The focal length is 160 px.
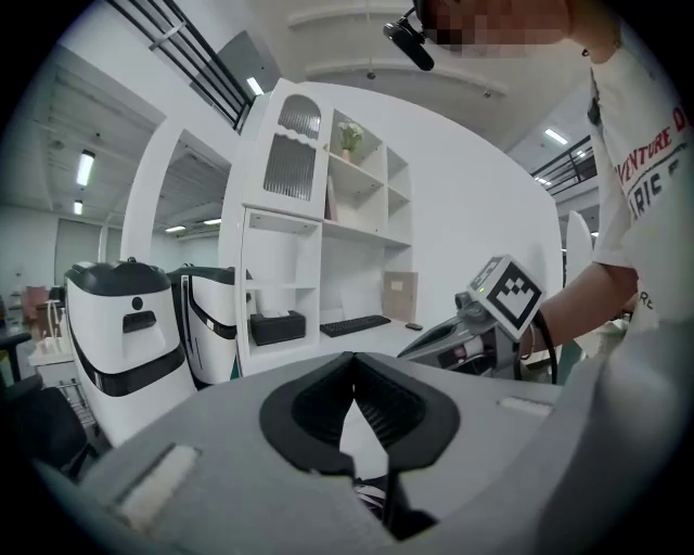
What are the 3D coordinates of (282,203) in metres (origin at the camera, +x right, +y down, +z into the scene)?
(-0.232, -0.246, 0.517)

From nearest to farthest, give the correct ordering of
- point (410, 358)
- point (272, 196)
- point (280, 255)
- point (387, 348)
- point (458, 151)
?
point (410, 358), point (272, 196), point (387, 348), point (458, 151), point (280, 255)

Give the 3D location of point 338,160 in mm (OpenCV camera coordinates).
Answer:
(-50, -531, 677)

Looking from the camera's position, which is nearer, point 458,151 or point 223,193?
point 458,151

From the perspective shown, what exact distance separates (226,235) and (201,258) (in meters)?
4.236

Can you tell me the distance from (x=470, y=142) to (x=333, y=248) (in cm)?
129.2

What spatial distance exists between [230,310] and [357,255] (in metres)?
0.983

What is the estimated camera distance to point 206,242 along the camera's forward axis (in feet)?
13.537

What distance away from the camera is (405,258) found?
112.6cm

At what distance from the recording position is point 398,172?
3.676 feet

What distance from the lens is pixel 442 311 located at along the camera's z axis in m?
0.945

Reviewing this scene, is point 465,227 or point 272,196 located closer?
point 272,196

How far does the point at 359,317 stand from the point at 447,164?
4.103 ft

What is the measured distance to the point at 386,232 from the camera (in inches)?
35.75

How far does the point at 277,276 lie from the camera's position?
54.19 inches

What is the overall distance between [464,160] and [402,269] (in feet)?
2.992

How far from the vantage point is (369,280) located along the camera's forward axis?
1.238 metres

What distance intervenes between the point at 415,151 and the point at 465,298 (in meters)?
1.417

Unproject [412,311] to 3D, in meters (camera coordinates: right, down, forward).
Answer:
(0.400, 0.239, 0.985)

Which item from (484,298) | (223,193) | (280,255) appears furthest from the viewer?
(223,193)

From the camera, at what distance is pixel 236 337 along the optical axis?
98.3 centimetres

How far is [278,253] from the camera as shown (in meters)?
1.363

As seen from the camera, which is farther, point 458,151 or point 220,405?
point 458,151
